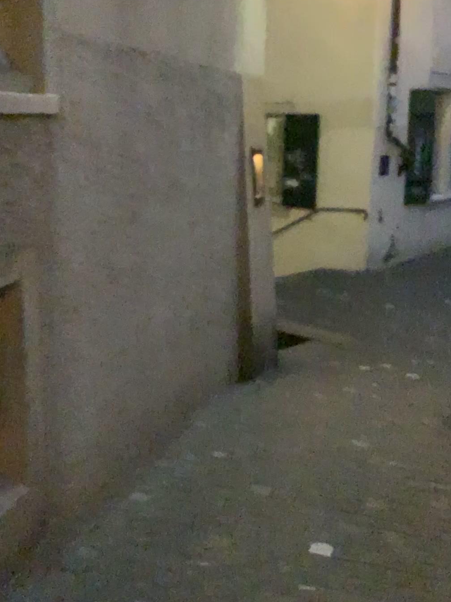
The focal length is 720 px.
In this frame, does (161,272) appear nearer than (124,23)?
No

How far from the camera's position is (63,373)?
2.60 m

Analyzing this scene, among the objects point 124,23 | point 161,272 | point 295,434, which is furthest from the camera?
point 295,434

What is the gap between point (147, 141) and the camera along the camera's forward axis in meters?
3.27

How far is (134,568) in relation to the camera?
2.57 m

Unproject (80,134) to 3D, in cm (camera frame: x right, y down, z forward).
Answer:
(-53, -60, 256)

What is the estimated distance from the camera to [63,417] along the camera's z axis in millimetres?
2623

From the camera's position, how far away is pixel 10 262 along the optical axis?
7.09ft

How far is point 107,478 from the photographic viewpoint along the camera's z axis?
3.11m

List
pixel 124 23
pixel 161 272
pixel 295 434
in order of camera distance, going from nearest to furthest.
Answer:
pixel 124 23, pixel 161 272, pixel 295 434

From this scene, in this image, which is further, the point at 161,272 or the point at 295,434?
the point at 295,434

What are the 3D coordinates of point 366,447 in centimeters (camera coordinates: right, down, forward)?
(76, 79, 398)

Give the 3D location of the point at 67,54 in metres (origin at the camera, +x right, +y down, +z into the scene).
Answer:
(-0.54, -0.84, 2.40)

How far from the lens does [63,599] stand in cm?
236

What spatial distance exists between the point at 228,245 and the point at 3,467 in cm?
287

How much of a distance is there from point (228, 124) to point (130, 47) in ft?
5.93

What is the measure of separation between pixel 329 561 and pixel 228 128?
9.64 feet

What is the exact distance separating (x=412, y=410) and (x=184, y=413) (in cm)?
151

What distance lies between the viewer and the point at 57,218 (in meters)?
2.44

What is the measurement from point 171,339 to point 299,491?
1.07 meters

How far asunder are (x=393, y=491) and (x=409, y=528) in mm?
367

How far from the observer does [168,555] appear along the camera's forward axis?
2678mm
